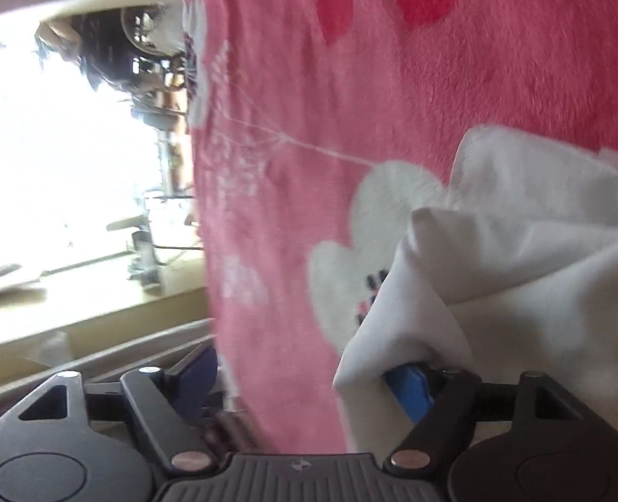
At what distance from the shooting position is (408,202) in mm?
194

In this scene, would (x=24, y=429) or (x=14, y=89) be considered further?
(x=14, y=89)

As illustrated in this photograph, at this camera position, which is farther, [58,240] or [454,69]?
[58,240]

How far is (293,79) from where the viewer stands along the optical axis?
26.1 centimetres

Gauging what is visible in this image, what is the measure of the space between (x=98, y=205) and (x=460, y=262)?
316.0cm

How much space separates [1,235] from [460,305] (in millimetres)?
3381

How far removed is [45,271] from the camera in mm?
2009

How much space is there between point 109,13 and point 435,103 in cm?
178.0

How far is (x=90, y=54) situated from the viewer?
4.527ft

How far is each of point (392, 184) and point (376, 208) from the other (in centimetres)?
2.2

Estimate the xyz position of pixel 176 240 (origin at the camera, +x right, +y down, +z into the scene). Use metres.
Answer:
(-0.868, -0.070, 2.383)

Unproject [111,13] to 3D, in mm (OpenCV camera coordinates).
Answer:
(-878, -1080, 1284)

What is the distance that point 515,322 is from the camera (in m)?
0.121

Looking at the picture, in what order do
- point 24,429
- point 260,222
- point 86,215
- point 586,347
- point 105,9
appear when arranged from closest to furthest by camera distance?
point 24,429, point 586,347, point 260,222, point 105,9, point 86,215

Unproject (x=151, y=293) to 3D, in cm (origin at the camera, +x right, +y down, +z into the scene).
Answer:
(-84.0, 22.4, 189.9)

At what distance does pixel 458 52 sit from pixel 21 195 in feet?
10.616

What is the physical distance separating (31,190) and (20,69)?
98.2 centimetres

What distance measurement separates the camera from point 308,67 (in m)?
0.240

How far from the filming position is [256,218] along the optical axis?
379 millimetres

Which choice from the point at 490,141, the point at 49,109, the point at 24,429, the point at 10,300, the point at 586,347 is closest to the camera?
the point at 24,429

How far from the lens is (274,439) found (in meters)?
0.538

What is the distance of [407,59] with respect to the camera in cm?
16.5

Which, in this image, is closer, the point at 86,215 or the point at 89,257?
the point at 89,257
